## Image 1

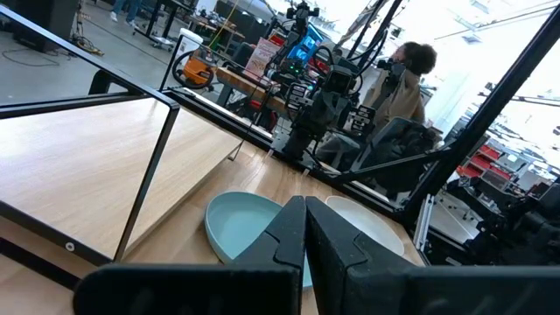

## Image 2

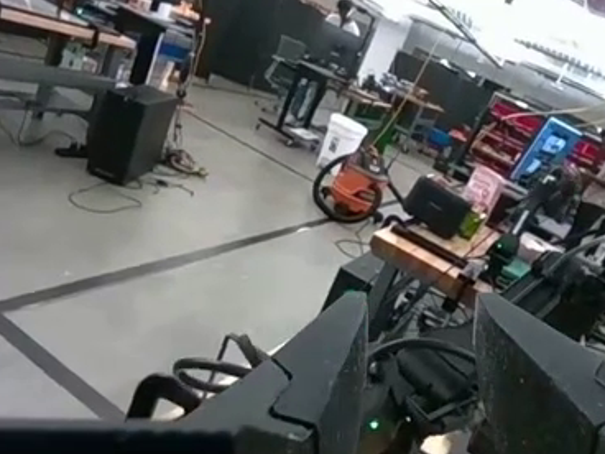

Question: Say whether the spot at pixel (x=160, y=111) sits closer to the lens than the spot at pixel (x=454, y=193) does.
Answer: no

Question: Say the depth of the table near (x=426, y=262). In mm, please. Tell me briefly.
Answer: 1800 millimetres from the camera.

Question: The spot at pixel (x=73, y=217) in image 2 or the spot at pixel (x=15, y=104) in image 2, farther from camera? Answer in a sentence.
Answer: That's the spot at pixel (x=15, y=104) in image 2.

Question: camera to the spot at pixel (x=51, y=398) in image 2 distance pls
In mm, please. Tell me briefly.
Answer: Somewhere near 1964 millimetres.

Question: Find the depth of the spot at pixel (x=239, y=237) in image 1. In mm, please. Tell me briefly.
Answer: Maybe 396 millimetres.

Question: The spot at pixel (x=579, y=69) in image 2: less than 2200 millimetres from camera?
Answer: no

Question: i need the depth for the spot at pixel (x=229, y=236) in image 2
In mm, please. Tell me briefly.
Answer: Depth: 3769 millimetres.

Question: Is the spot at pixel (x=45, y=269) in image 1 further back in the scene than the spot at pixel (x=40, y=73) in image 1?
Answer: no

